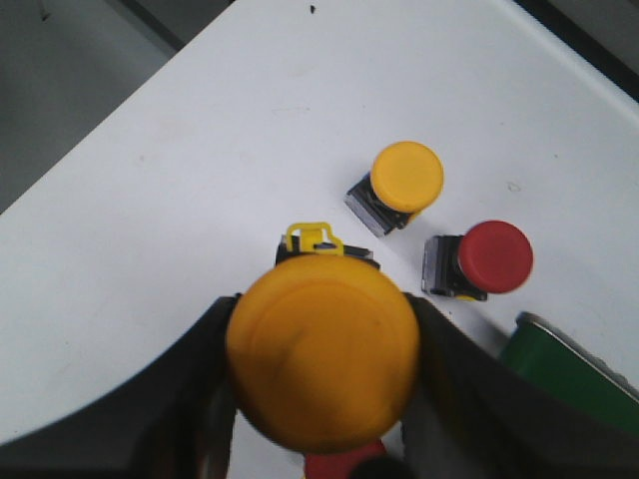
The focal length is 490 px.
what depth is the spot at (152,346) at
0.290 m from the camera.
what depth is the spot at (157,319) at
0.294 m from the camera.
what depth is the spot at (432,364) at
0.100 m from the camera.
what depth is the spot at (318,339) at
0.102 m from the camera.
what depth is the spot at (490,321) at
0.315 m from the camera.
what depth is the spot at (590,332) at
0.321 m from the camera.
